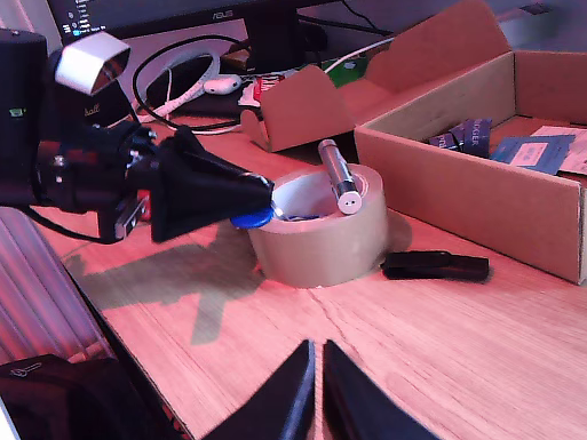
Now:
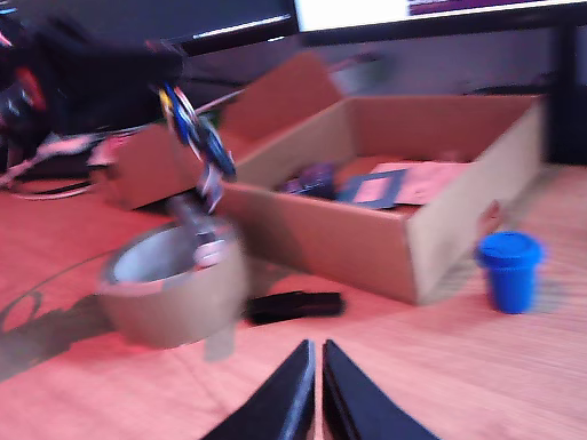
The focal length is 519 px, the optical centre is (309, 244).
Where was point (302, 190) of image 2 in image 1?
[453, 146]
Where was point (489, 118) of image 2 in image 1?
out of view
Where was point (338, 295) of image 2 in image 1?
[484, 261]
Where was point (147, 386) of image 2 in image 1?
[283, 320]
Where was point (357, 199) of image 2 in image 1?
[515, 162]
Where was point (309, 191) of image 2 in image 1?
[461, 148]
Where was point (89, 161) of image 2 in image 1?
[241, 101]
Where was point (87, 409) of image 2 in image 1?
[229, 332]
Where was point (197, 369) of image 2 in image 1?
[332, 312]
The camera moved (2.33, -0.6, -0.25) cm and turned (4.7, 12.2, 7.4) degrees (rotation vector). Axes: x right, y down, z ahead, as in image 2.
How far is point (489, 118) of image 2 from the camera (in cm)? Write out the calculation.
In image 1: out of view, so can't triangulate
Estimated depth ≈ 45.3 cm
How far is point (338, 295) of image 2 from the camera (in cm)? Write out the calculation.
In image 1: (484, 261)
Lens distortion: small
With the camera's turn undone = (484, 261) rotated by (-4.7, -12.2, -7.4) degrees = (372, 287)
Parallax in x = 372 − 338 = 34 px
Pixels from centre = 372 − 309 = 63 px
Depth = (focal length × move right − pixels from centre × move ahead) ÷ parallax = (519 × 2.33 − 63 × (-0.25)) ÷ 34 = (1209.27 − (-15.75)) ÷ 34 = 1225.02 ÷ 34 = 36.0 cm
